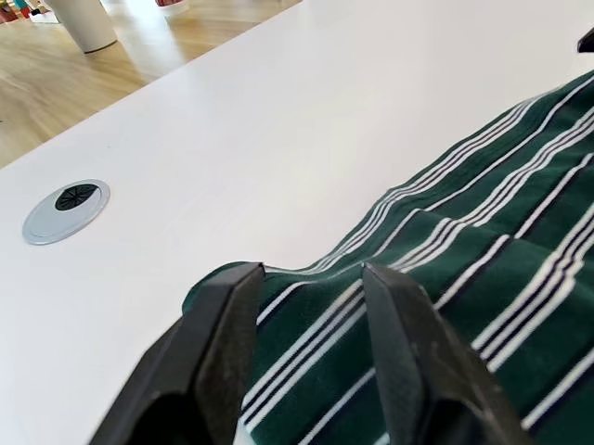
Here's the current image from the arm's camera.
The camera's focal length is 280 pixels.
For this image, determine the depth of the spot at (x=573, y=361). The spot at (x=573, y=361) has a depth from the camera of 3.6 inches.
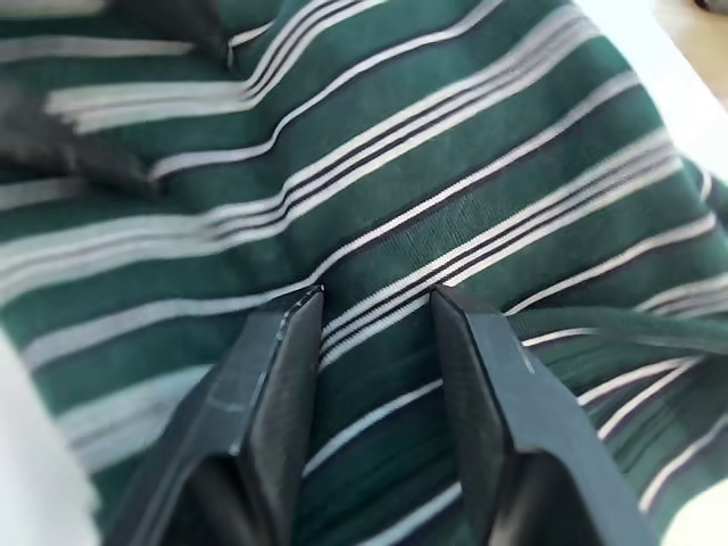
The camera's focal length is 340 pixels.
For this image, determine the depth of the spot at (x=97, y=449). The spot at (x=97, y=449) has a depth from the camera of 2.8 inches.
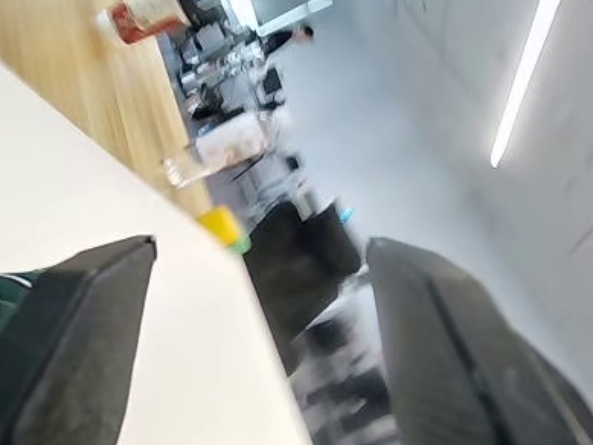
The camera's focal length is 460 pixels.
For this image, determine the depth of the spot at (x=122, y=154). The spot at (x=122, y=154) has a depth from the camera of 20.2 inches.
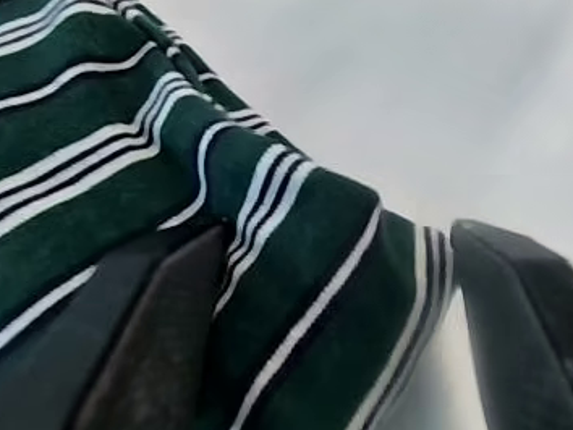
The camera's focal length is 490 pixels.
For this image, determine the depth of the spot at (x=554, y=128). The spot at (x=554, y=128) has a depth from the camera of 5.4 inches.
